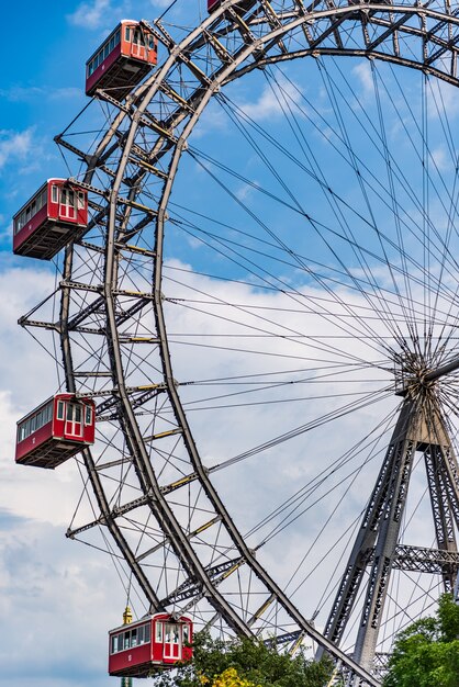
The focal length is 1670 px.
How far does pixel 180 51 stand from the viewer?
57.6 meters

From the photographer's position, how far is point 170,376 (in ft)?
183

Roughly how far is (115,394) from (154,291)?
3.77m

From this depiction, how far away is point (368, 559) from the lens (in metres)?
60.0

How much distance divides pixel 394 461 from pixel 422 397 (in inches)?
101

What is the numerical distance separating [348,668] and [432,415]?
974 centimetres

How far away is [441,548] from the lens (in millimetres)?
60688

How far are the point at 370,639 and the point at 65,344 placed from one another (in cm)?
1467

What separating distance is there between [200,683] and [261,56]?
21.9 m

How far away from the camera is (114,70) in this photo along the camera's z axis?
5841cm

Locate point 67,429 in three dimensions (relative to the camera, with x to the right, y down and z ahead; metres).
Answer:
(-5.34, 2.84, 55.12)

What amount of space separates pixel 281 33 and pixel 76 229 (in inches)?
398

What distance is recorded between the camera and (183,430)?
5547cm

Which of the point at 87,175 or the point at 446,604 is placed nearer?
the point at 446,604

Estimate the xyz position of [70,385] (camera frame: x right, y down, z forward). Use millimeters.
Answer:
(-5379, 1433, 56656)

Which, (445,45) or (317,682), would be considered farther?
(445,45)

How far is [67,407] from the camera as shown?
55.2 m

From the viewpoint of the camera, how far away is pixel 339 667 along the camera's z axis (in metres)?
56.4

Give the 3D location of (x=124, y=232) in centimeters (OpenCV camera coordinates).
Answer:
(-367, -390, 5847)

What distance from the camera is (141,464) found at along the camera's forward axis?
54.8m
